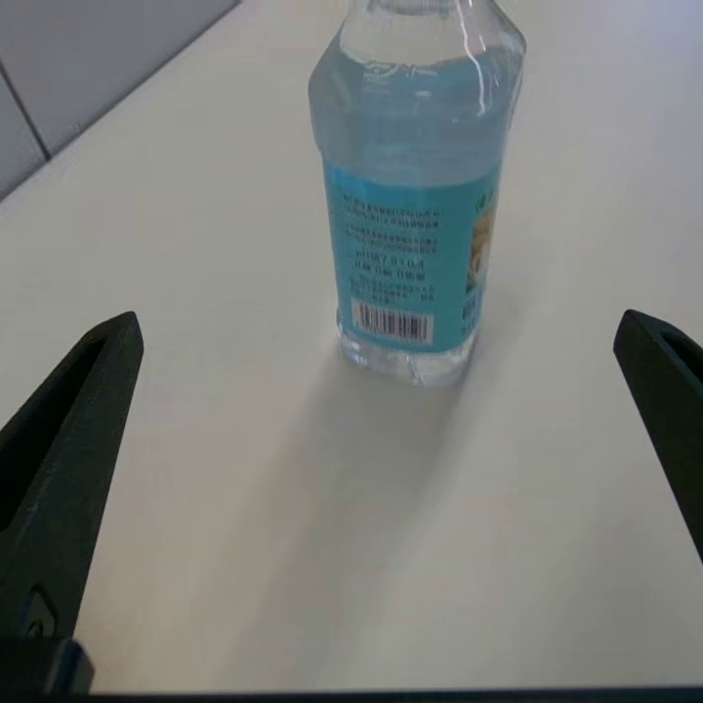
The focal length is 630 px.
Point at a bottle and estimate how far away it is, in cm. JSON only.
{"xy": [414, 84], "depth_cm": 16.4}
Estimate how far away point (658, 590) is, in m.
0.210
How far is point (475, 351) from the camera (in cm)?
27.2
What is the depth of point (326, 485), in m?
0.242
